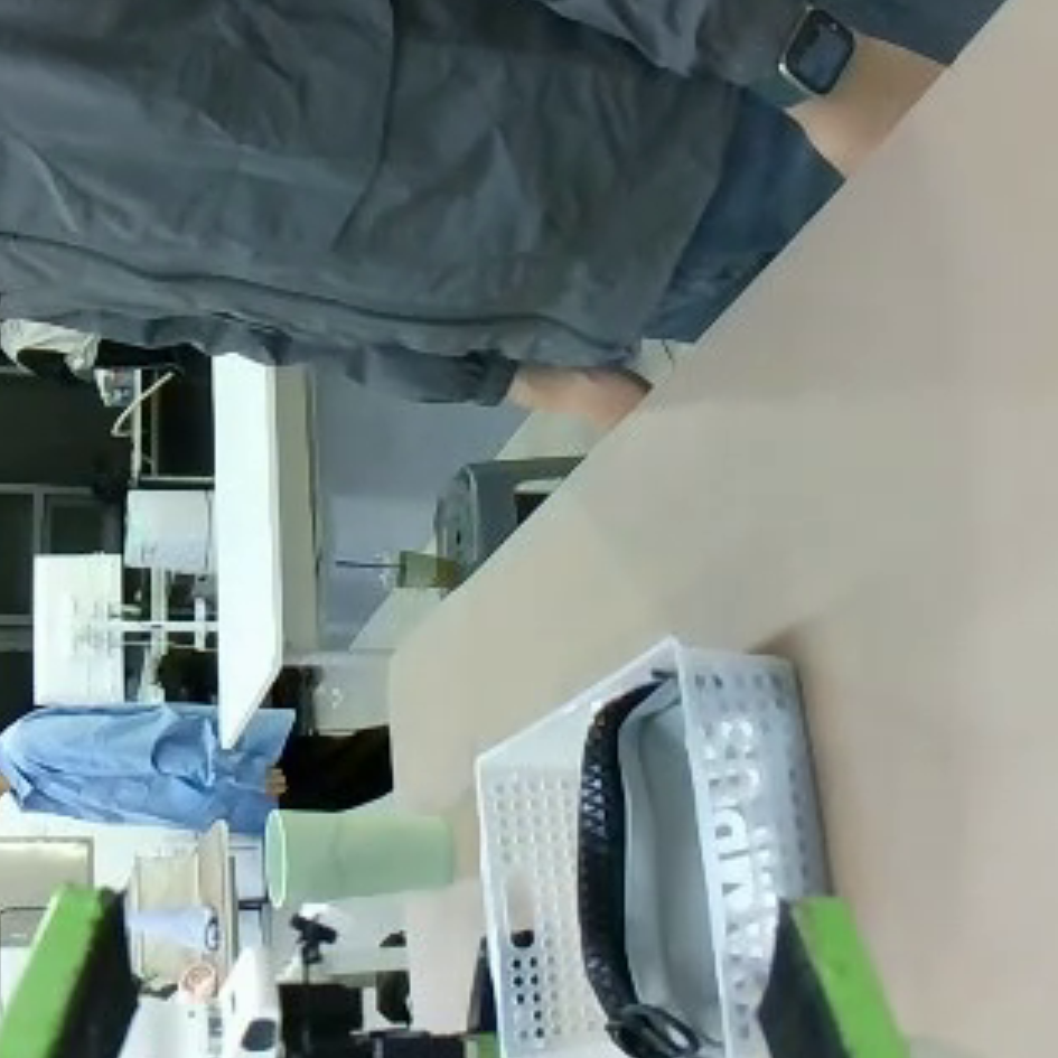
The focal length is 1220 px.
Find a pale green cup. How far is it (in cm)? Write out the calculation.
Pixel: (324, 854)
Edges: (357, 811), (357, 895)
Size in pixels = 895 - 811 = 84 px
Physical size: about 7.5 cm
Distance from the camera = focal length * physical size / size in pixels = 1220 * 7.5 / 84 = 108.9 cm
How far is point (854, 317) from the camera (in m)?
0.54
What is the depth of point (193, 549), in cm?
456.6
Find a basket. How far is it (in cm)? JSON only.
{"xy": [757, 854], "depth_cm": 53.0}
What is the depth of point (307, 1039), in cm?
80.1
